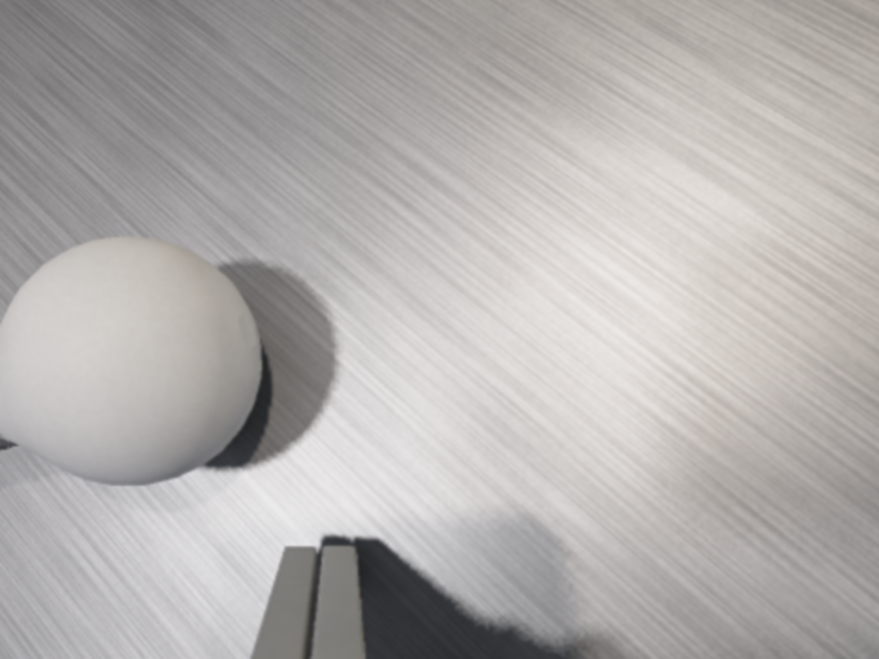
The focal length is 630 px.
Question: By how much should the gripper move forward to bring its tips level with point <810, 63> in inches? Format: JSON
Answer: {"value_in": 1}

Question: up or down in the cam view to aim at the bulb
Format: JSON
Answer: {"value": "up"}

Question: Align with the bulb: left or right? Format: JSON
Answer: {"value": "left"}

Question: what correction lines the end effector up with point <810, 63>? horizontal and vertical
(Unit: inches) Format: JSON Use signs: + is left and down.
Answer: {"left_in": -3, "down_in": -3}

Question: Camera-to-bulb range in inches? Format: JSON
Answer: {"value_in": 3}

